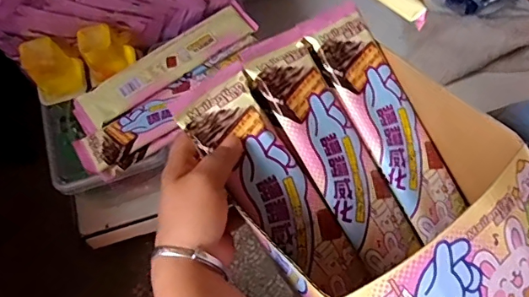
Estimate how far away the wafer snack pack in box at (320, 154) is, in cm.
39.9
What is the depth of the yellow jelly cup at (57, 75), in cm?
66.4
